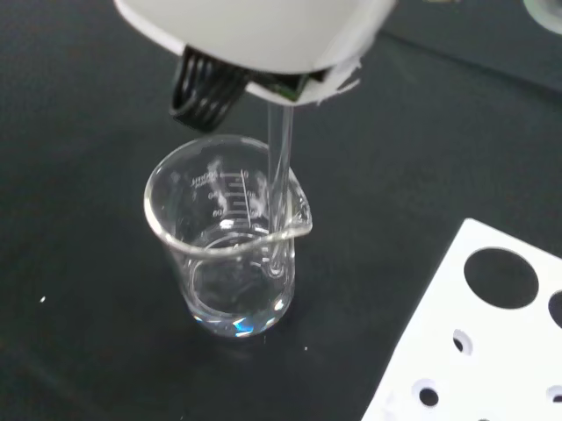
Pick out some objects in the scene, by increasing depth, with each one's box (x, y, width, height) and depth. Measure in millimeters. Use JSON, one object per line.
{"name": "white rack with holes", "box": [363, 219, 199, 202], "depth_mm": 211}
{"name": "clear glass beaker", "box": [144, 135, 168, 202], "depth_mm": 284}

